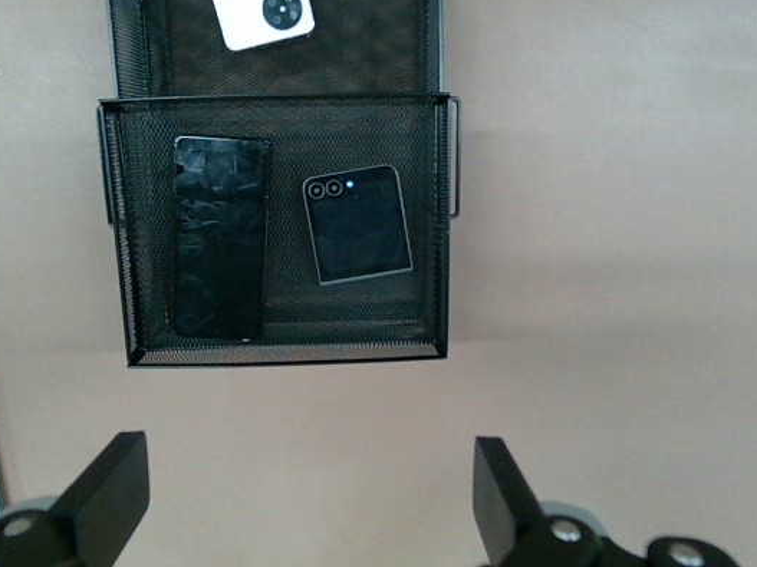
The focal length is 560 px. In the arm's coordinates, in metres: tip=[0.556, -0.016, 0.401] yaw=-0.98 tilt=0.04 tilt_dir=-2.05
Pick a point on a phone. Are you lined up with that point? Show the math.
Phone: pixel (223, 172)
Spot straight below the gripper: (328, 274)
Error right in the image ≈ -0.077 m
Error up in the image ≈ 0.078 m
Image right, in the arm's axes = (cos(yaw), sin(yaw)) = (cos(-0.98), sin(-0.98)) = (0.557, -0.830)
Image up, in the arm's axes = (-sin(yaw), cos(yaw)) = (0.830, 0.557)
Move = error right × image right + error up × image up = -0.077 × (0.557, -0.830) + 0.078 × (0.830, 0.557) = (0.022, 0.107) m
Goal = tip + move = (0.556, -0.016) + (0.022, 0.107) = (0.578, 0.091) m
Length of the move = √(0.022² + 0.107²) = 0.109 m
Lined up (within 0.02 m)? 0.109 ≥ 0.02, so no
